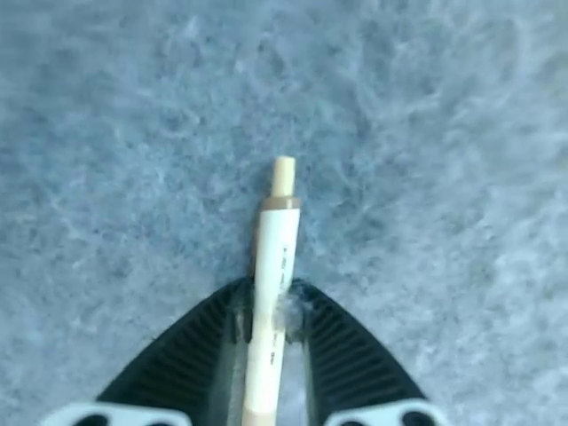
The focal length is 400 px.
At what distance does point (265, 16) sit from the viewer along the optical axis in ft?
0.31

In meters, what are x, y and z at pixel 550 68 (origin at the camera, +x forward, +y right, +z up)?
(0.100, 0.064, 0.036)

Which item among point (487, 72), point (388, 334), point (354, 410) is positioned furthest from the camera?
point (388, 334)

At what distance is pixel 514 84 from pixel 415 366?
8.5cm

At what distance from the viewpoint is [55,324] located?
0.12m

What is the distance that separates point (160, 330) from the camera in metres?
0.12

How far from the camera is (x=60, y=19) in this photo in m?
0.09

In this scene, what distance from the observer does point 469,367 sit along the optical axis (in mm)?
125

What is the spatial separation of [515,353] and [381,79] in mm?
93

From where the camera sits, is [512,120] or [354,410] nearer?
[354,410]

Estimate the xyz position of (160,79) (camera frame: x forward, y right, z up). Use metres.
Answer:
(0.097, -0.033, 0.032)

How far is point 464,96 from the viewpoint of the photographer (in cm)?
10.1

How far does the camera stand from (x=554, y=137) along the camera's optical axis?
0.344 ft

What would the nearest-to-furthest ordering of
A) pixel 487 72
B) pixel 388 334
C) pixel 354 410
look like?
pixel 354 410 → pixel 487 72 → pixel 388 334

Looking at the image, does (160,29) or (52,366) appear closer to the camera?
(160,29)

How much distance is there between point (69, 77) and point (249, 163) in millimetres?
47

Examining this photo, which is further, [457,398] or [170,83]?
[457,398]

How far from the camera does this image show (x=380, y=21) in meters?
0.10

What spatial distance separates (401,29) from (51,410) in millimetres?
149

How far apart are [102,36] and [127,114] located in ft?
0.06

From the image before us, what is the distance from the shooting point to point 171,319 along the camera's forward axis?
11.6cm

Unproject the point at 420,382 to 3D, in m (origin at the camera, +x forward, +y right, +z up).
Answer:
(0.127, 0.039, -0.053)

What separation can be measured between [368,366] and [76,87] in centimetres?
9.5
